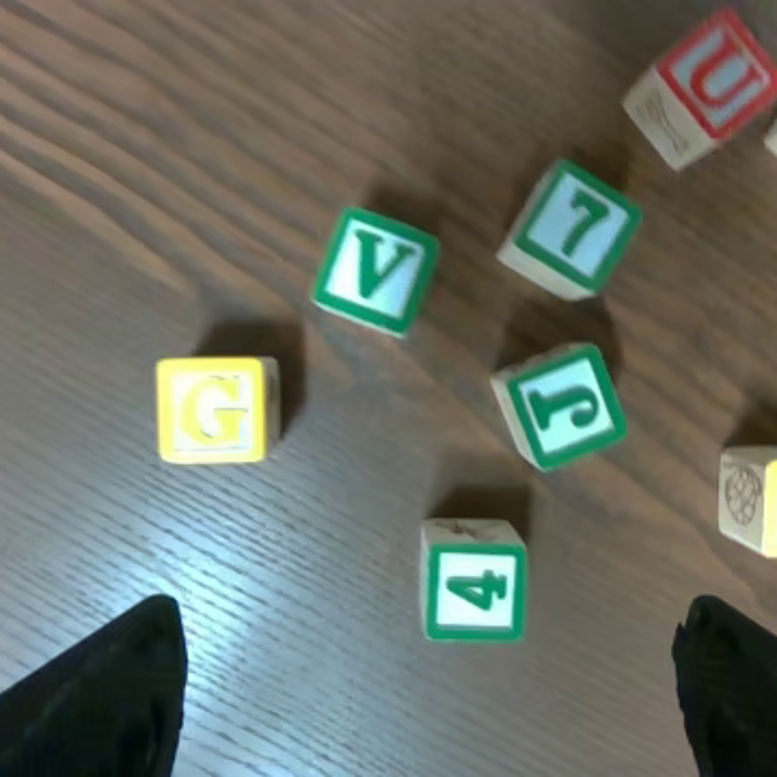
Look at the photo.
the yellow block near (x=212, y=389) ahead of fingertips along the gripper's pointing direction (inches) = 4.4
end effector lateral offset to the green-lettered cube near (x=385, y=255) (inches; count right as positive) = -0.4
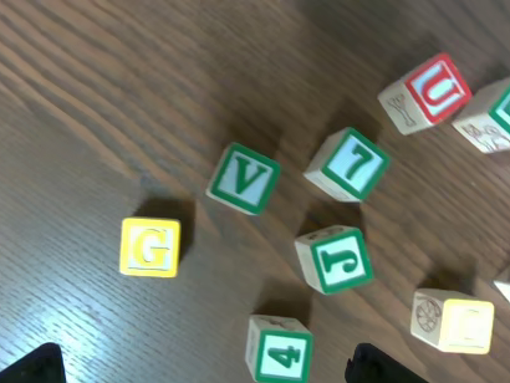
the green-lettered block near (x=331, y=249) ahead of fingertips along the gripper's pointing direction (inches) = 4.8
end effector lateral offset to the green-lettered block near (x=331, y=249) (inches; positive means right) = +2.8
